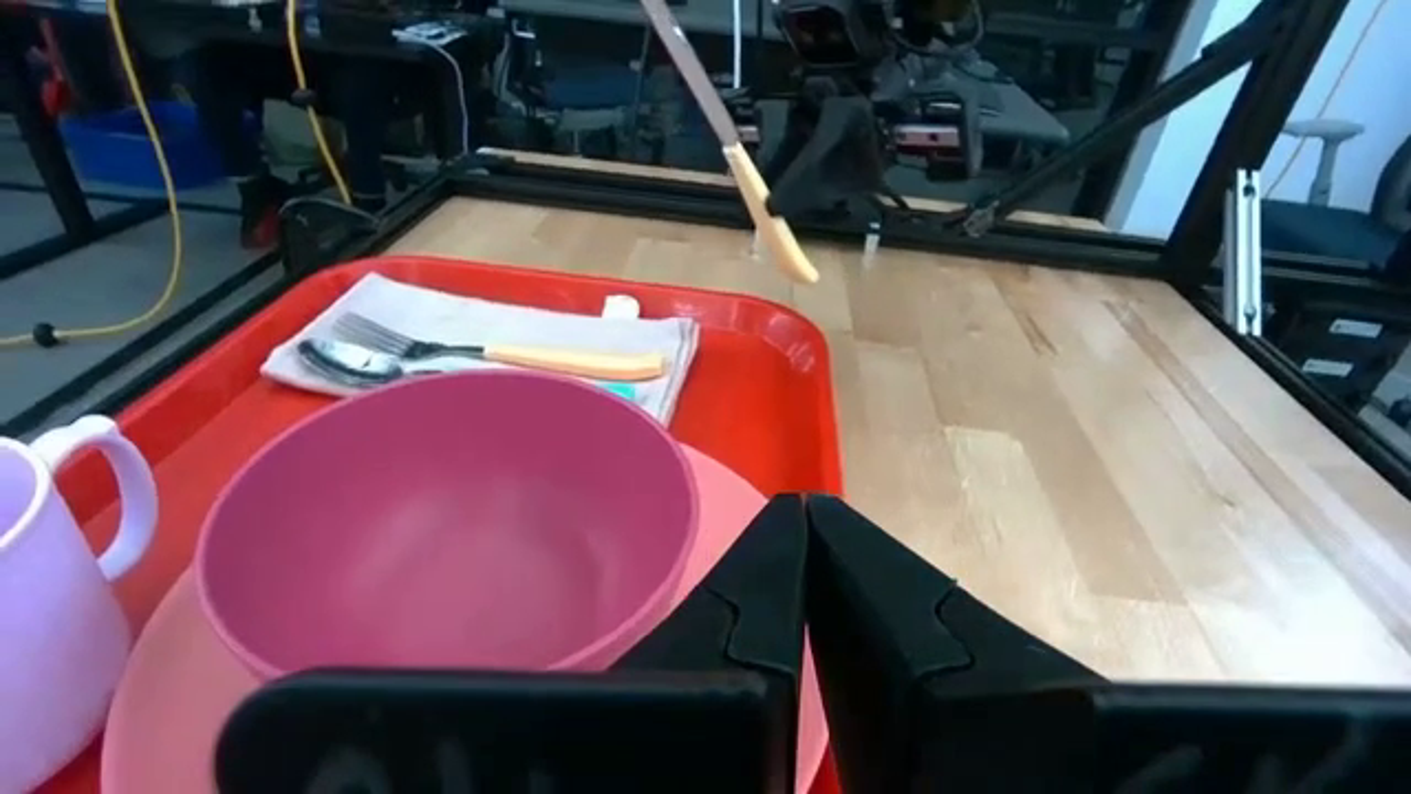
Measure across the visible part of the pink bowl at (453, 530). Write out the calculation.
Physical span ≈ 15.1 cm
Edge pixels: (203, 527), (694, 517)
Span in the image = √((694 − 203)² + (527 − 517)²) = 491 px
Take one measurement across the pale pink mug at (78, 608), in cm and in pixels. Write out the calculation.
Physical span ≈ 10.9 cm
Edge pixels: (78, 420), (78, 750)
Span in the image = 750 − 420 = 330 px
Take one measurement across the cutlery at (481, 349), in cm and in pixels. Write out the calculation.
Physical span ≈ 21.0 cm
Edge pixels: (333, 330), (660, 374)
Span in the image = √((660 − 333)² + (374 − 330)²) = 330 px
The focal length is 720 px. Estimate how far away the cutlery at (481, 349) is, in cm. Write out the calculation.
Distance = focal length × physical span / span in the image = 720 × 21.0 / 330 = 45.8 cm
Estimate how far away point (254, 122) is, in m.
2.788
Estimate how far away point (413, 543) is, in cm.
27.9
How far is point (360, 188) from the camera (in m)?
2.163
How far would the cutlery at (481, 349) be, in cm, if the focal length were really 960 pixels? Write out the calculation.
Distance = focal length × physical span / span in the image = 960 × 21.0 / 330 = 61.1 cm
